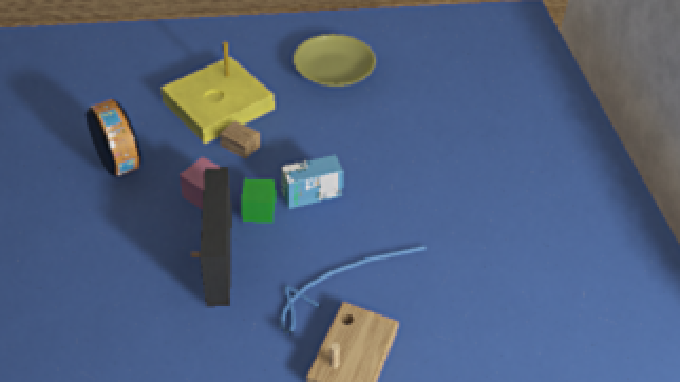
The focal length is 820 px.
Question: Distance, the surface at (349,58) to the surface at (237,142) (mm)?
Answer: 235

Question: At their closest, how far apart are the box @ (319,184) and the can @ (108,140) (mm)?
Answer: 162

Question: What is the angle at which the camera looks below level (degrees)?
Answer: 48

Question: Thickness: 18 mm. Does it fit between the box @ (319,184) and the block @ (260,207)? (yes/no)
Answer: no

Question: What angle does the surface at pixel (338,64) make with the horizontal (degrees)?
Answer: 1

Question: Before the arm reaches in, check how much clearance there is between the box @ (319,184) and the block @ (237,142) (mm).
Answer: 69

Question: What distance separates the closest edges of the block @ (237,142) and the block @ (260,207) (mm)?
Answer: 64

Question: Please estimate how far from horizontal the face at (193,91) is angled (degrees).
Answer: 1

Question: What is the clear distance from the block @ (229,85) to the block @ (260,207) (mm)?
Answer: 106

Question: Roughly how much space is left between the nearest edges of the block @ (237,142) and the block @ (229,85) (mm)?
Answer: 8

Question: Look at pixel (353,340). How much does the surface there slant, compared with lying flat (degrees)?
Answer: 0

